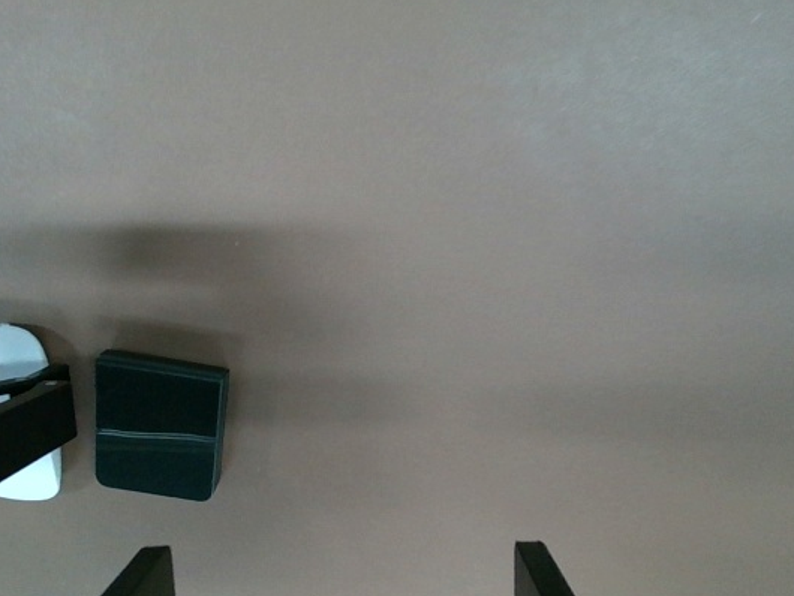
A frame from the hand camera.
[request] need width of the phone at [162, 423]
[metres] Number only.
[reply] 0.073
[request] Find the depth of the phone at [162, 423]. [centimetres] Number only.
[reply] 32.8
